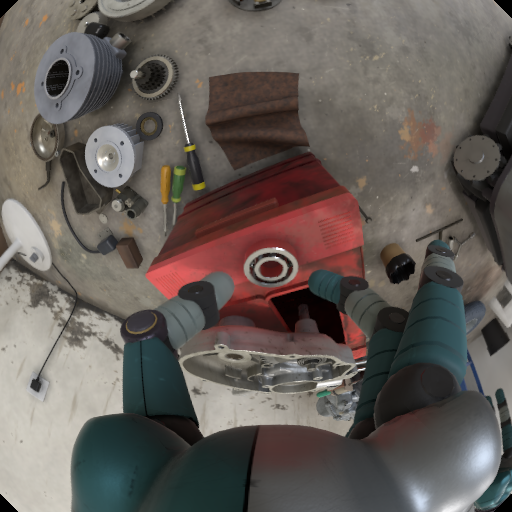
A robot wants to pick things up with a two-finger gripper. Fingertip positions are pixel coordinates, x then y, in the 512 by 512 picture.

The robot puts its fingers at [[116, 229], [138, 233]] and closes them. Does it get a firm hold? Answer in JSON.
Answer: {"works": false, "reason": "misses"}

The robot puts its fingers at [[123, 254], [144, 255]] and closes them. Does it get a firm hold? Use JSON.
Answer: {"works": true}

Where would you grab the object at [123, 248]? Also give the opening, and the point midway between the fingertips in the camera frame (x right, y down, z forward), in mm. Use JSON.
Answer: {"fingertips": [[118, 240], [139, 244]], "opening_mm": 64, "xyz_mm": [-314, -34, 453]}

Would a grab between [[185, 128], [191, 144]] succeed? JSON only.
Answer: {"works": false, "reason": "too_narrow"}

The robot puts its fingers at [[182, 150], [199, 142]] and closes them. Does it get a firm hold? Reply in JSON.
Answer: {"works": true}

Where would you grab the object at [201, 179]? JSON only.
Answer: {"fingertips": [[177, 153], [206, 148]]}

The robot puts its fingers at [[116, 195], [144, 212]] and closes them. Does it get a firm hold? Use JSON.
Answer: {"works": true}

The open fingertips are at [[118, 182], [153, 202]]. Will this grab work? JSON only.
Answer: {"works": false, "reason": "misses"}

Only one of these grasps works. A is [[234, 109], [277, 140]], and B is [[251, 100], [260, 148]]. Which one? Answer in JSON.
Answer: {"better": "B", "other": "too_narrow"}

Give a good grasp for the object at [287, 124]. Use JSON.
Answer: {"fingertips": [[250, 99], [262, 149]]}

